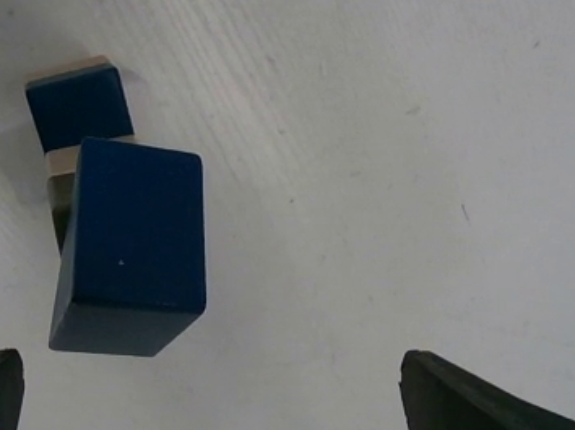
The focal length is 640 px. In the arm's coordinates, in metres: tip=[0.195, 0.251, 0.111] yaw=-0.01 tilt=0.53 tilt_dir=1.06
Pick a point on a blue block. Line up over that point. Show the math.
Blue block: at (134, 288)
Spot straight below the gripper: (138, 195)
Offset right in the image ≈ -0.019 m
Offset up in the image ≈ 0.020 m (as if seen from straight overhead; perspective puts the point's pixel below the landing spot)
Image right, in the arm's axes = (cos(yaw), sin(yaw)) = (cos(-0.01), sin(-0.01)) = (1.000, -0.010)
Image up, in the arm's axes = (-sin(yaw), cos(yaw)) = (0.010, 1.000)
Move = offset right × image right + offset up × image up = -0.019 × (1.000, -0.010) + 0.020 × (0.010, 1.000) = (-0.019, 0.020) m
Target = tip + move = (0.195, 0.251) + (-0.019, 0.020) = (0.176, 0.271) m
Distance to move = √((-0.019)² + 0.020²) = 0.028 m
Lined up already (within 0.02 m)? 0.028 ≥ 0.02, so no
